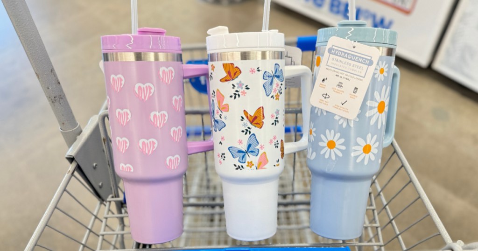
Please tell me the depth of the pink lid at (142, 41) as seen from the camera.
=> 0.432 m
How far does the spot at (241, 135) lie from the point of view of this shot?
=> 0.449 m
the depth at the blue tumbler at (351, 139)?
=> 0.458 m
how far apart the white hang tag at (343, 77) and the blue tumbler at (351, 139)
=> 0.077 m
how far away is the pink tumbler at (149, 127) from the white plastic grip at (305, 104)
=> 0.205 m
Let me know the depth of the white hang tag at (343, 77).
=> 0.457 m
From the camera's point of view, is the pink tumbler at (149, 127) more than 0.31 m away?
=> yes
